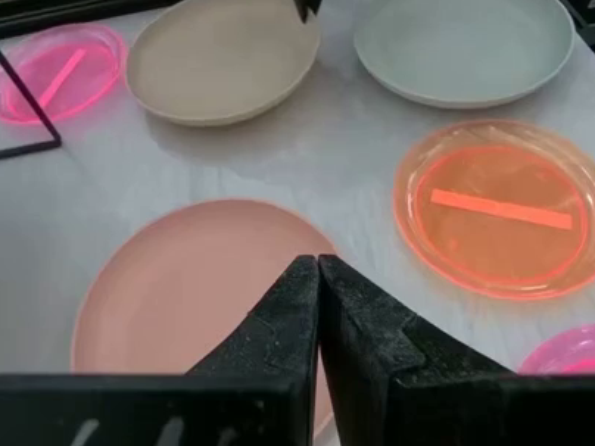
**How big is the sideways gap from the hand to the orange plate at (508, 215), and which way? Roughly is fine. Tell me briefly.**
Just about 16 centimetres to the right.

**Given the gripper's current pointing direction, how far ahead of the fingertips is the orange plate at (508, 215)? Roughly is fine. Tell me briefly.**
24 centimetres forward.

**Check: the dusty pink plate at (192, 273) lies to the left of the end effector?**
Yes.

